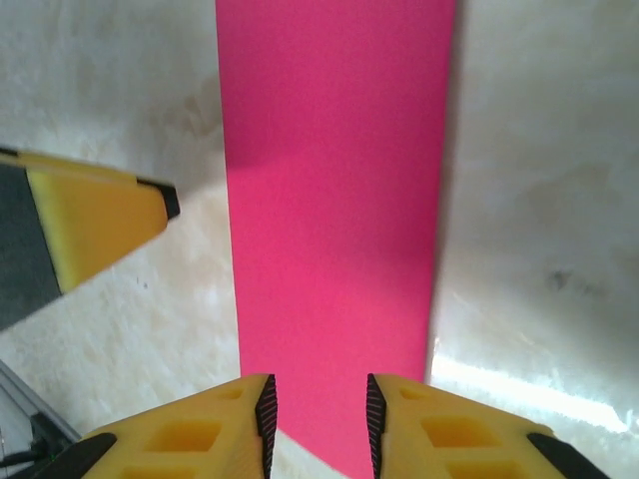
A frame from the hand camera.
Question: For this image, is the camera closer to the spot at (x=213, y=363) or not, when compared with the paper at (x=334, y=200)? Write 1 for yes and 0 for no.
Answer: 0

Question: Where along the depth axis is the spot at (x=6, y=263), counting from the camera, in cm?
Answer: It's 10.3 cm away.

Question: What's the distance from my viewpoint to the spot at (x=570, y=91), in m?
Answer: It's 0.099 m away.

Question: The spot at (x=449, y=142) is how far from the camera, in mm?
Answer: It's 120 mm away.

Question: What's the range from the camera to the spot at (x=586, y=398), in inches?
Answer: It's 4.2 in away.

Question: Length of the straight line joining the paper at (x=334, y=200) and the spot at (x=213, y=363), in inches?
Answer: Around 4.9 in.

